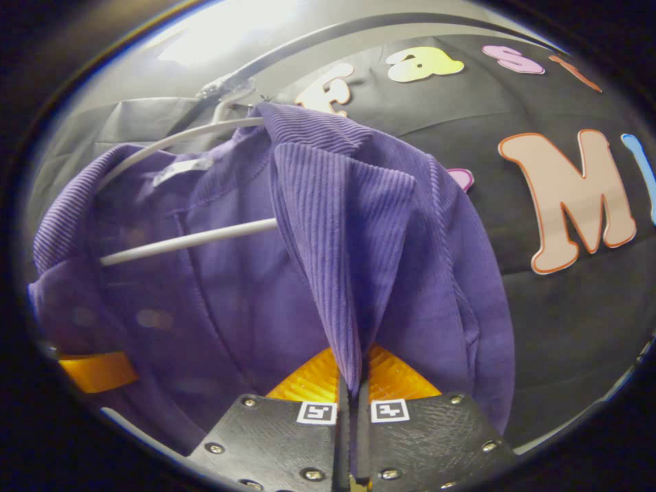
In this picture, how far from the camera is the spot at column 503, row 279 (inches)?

12.3

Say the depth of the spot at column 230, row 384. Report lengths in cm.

13.7

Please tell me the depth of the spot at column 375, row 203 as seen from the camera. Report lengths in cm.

10.2

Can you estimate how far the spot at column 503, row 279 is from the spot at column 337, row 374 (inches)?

15.5

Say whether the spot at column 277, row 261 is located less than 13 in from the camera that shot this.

Yes

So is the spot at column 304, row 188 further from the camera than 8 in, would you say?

No

